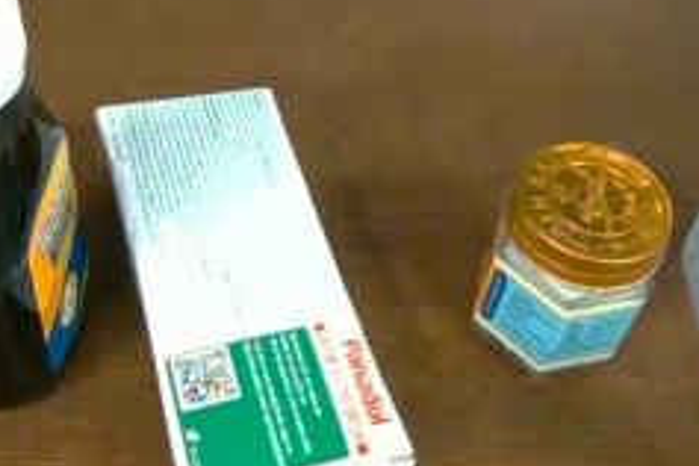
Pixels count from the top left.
I'm curious how wide the small gold-lidded jar is.
38 millimetres.
The small gold-lidded jar, length end to end?
61 millimetres.
Please report the distance between the lens and the box seen at 293,449.
207 millimetres.
